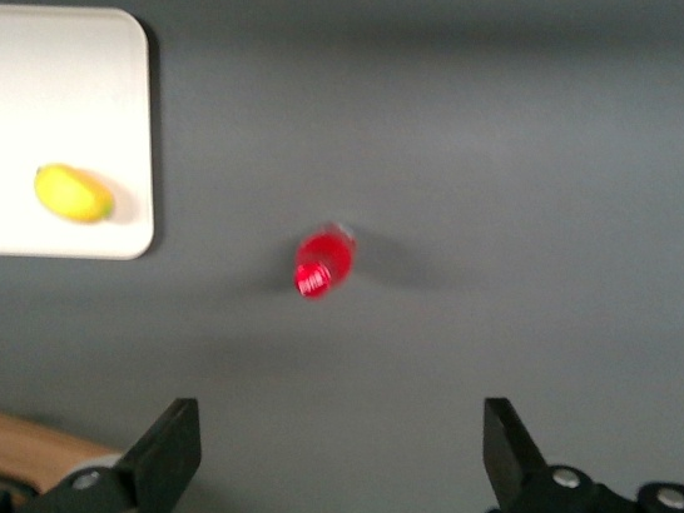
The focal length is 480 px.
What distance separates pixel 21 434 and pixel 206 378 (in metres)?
0.223

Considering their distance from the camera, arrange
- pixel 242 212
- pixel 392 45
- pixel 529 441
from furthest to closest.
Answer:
pixel 242 212 → pixel 392 45 → pixel 529 441

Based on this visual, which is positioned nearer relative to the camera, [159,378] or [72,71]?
[72,71]

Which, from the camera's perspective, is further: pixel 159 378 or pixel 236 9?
pixel 159 378

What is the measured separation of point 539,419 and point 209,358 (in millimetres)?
403

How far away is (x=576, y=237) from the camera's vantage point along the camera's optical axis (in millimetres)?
538

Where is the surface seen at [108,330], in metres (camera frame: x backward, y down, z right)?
(-0.582, 0.087, -0.274)

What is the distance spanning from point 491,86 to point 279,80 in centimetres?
23.2

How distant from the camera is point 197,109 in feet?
1.748

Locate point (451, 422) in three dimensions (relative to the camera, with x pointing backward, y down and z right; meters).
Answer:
(-0.584, 0.201, 0.133)

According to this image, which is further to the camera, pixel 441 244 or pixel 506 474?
pixel 441 244

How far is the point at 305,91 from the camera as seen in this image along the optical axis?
0.524 metres

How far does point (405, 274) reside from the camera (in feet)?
1.820

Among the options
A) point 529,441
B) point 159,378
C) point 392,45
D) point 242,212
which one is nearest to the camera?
point 529,441

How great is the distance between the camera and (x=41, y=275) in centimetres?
57.4

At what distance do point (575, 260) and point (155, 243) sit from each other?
18.99 inches

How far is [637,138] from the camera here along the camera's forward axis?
0.516 meters

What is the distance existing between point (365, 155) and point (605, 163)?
27.1cm

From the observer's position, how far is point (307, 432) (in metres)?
0.594

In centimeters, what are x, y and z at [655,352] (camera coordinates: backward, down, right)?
(-55.8, 11.5, 37.5)

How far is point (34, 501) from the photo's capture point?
10.3cm

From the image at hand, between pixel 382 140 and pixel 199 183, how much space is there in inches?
8.27

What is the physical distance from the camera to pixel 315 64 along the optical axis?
519 millimetres
